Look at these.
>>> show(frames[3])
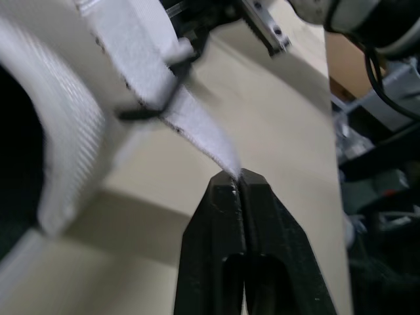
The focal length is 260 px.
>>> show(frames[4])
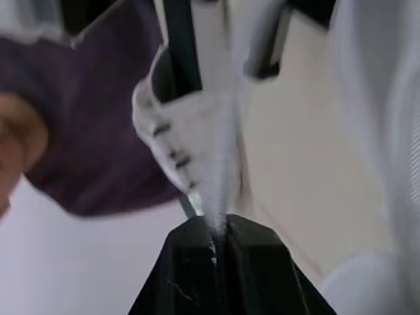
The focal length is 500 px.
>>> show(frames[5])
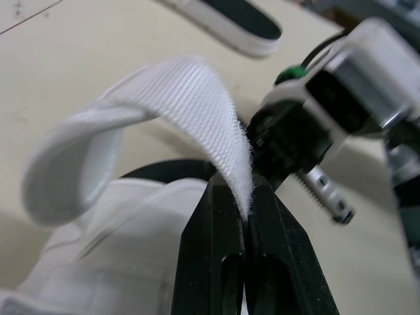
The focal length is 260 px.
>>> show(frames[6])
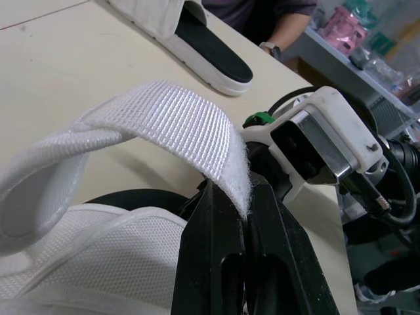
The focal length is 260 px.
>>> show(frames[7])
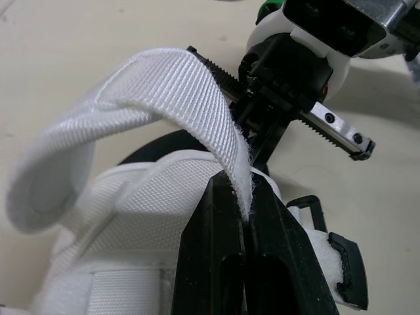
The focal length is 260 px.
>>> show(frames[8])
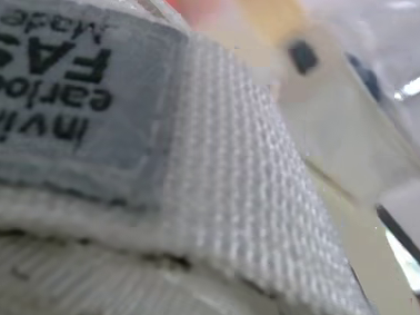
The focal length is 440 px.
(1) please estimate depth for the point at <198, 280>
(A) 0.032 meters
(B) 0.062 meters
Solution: B
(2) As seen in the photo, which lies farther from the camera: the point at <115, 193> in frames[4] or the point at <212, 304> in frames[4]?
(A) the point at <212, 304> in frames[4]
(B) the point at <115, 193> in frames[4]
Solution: B
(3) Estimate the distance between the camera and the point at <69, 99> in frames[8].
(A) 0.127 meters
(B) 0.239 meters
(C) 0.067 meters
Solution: C
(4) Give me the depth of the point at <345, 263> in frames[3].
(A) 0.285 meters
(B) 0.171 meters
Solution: B
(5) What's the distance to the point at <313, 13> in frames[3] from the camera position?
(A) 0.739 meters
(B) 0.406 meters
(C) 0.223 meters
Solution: C
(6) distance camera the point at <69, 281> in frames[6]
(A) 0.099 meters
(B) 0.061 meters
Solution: A
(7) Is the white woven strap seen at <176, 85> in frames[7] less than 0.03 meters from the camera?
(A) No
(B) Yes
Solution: A
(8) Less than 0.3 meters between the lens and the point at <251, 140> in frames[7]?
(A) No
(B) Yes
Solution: B
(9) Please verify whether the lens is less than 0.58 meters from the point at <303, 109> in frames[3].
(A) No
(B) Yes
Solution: B
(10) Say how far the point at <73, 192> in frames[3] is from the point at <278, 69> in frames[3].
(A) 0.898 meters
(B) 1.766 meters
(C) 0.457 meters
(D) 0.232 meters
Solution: D
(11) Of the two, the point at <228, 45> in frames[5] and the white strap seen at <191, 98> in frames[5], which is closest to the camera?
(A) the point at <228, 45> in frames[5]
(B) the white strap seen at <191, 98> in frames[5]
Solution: B
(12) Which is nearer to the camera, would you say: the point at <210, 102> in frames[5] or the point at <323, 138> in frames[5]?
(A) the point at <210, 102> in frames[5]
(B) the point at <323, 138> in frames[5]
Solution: A
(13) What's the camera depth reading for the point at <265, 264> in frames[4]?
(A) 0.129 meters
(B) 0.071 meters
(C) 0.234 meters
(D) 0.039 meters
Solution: B
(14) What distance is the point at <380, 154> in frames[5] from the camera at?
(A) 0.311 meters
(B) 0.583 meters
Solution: A
